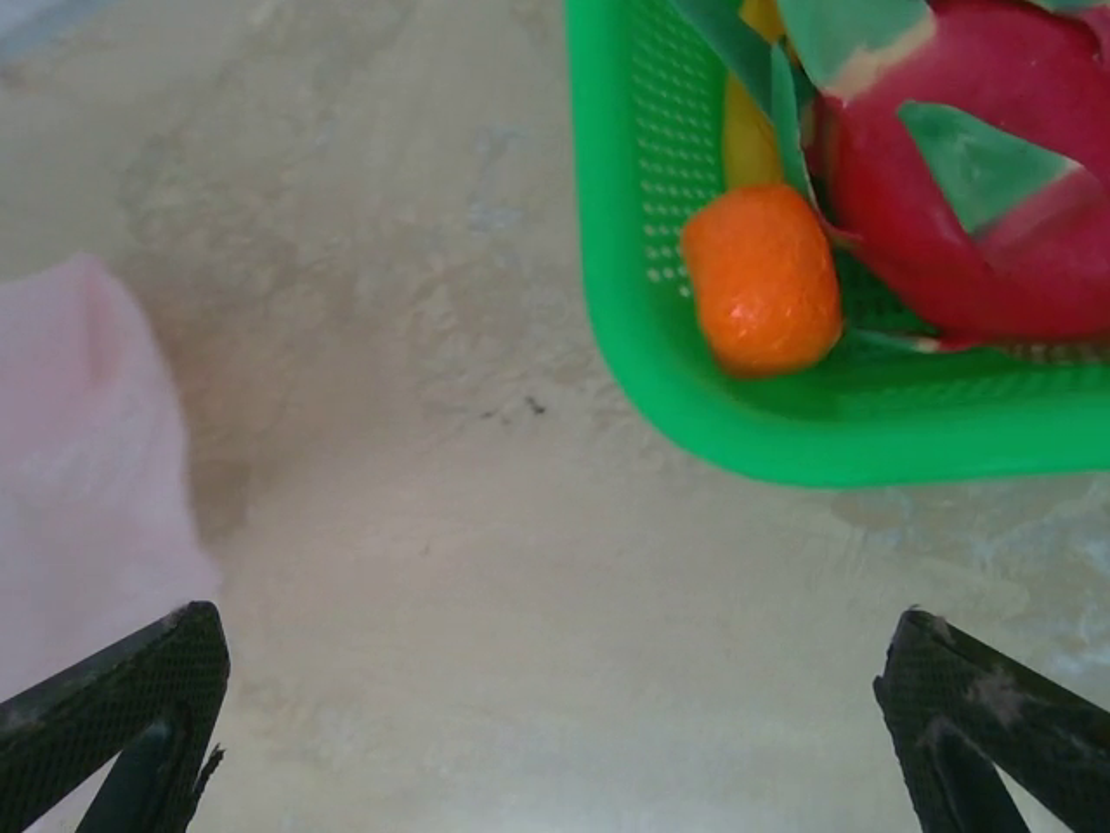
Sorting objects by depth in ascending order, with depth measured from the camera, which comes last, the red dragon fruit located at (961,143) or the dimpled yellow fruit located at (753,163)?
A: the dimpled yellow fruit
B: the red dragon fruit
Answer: A
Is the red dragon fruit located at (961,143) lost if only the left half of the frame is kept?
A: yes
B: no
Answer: A
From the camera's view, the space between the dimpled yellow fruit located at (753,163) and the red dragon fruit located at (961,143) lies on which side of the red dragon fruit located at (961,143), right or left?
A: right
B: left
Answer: B
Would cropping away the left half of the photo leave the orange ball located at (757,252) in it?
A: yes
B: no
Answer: A
